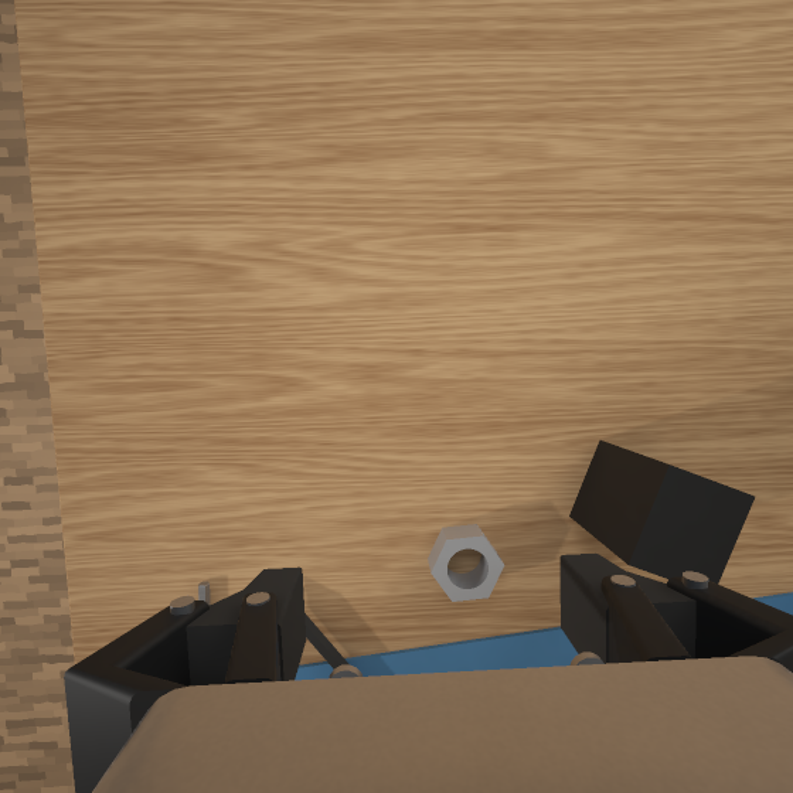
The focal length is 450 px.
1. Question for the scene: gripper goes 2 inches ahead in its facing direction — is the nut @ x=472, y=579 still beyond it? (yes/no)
Yes.
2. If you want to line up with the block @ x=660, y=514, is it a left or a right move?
Right.
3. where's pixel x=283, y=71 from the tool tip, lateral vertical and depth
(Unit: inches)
2.4 inches left, 7.9 inches up, 5.0 inches forward.
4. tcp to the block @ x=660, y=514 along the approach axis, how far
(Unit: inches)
~2.7 inches.
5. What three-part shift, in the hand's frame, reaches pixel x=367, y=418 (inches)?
0.8 inches left, 1.2 inches up, 5.0 inches forward.
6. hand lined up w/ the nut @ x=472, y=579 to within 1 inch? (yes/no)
No.
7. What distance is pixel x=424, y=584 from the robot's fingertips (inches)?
~5.5 inches.
